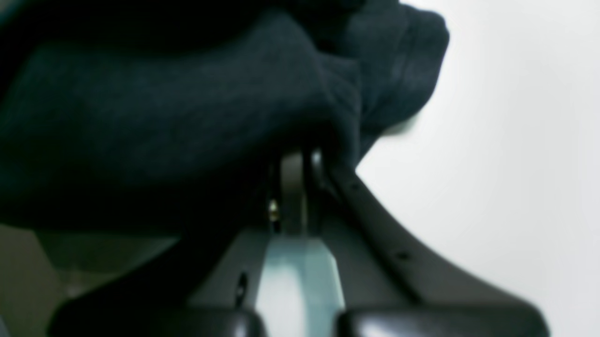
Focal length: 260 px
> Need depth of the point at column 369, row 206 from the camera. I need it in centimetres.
7.3 cm
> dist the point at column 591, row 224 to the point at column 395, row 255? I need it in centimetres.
15.1 cm
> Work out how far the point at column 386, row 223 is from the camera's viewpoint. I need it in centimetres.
6.7 cm
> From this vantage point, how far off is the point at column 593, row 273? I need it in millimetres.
128 mm
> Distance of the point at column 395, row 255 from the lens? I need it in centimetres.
5.6 cm
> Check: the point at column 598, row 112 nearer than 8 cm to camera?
No
